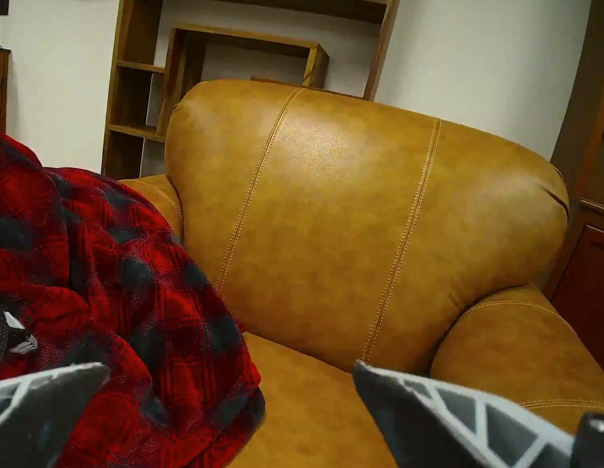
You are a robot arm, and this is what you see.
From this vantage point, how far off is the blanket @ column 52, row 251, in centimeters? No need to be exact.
Roughly 41 centimeters.
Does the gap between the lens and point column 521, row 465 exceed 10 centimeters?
no
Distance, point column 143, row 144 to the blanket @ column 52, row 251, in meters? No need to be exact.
roughly 1.73 meters
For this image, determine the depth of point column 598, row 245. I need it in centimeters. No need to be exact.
Roughly 128 centimeters.
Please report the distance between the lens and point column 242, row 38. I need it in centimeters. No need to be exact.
Roughly 150 centimeters from the viewpoint.
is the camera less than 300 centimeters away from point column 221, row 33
yes
